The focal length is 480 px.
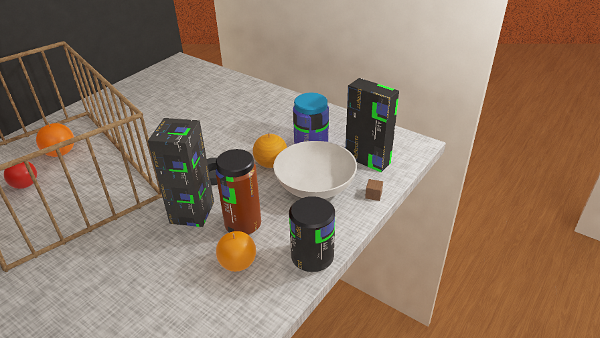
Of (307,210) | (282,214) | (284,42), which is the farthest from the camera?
(284,42)

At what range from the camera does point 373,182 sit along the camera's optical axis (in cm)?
94.8

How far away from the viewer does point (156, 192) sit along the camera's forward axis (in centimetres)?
98.2

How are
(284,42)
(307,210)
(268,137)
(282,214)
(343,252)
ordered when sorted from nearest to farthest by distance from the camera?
(307,210), (343,252), (282,214), (268,137), (284,42)

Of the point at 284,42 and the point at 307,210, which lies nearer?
the point at 307,210

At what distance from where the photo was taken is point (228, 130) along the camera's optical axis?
1.156 metres

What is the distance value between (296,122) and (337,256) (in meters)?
0.328

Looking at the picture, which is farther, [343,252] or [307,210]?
[343,252]

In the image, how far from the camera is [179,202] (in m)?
0.871

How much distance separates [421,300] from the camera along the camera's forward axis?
1731mm

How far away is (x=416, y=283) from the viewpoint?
5.575 feet

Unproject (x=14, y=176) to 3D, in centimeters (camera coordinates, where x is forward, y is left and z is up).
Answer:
(96.6, 57.0, -1.4)

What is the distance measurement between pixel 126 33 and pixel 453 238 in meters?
1.556

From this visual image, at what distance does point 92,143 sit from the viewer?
112.5cm

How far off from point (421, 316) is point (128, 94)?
1.264 meters

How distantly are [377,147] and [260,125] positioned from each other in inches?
12.55

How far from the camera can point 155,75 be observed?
139.0 cm

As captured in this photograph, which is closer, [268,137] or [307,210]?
[307,210]

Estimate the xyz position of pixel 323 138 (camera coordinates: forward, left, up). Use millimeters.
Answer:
(1055, -50, 66)

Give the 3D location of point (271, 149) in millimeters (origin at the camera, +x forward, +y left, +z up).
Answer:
(993, 58, 39)

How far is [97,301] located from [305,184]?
43.5 cm

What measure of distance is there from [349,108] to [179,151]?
364 mm

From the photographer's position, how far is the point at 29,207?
3.137 ft
